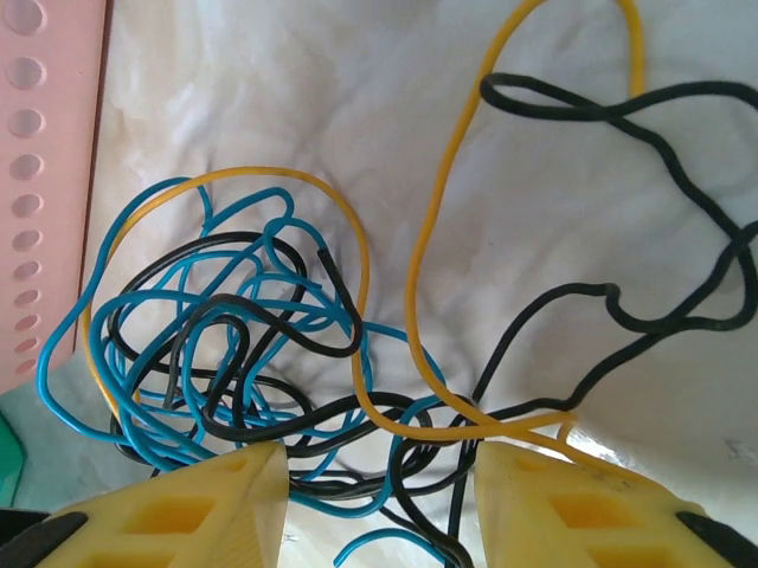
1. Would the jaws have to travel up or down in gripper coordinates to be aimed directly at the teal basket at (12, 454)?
down
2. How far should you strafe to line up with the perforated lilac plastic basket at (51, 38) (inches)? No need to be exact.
left: 3 inches
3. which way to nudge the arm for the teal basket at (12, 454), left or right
left
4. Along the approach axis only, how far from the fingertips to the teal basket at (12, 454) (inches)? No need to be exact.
7 inches
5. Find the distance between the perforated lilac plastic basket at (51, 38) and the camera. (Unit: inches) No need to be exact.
5 inches
